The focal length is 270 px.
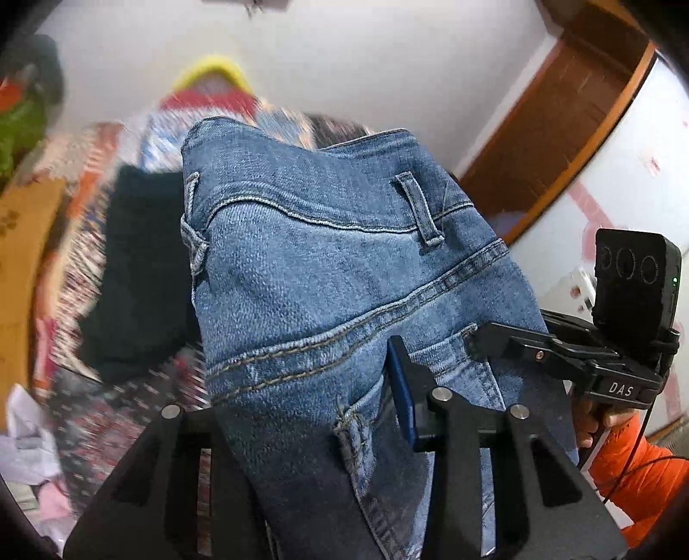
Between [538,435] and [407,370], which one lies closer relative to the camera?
[538,435]

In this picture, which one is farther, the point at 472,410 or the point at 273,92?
the point at 273,92

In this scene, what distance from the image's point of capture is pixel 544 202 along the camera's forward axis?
3.391ft

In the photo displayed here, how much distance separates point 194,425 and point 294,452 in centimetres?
3.4

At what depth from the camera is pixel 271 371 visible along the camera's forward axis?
0.236ft

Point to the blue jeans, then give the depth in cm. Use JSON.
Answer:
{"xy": [327, 275], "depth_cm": 10.6}

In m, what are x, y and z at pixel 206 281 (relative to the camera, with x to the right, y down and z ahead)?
(-0.051, 0.001, 0.087)

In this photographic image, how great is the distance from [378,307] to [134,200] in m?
0.382

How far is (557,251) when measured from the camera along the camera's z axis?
929 mm

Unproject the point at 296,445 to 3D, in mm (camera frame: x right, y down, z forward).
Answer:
(-14, 49, 65)

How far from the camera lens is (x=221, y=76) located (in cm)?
87.3

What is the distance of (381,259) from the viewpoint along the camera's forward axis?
130 millimetres

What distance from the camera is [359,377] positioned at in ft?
0.300

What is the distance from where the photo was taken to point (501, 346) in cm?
12.7

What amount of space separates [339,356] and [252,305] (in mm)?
34

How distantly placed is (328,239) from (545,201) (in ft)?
4.675

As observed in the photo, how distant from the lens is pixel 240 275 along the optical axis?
0.084m

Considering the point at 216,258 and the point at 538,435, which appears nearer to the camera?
the point at 538,435
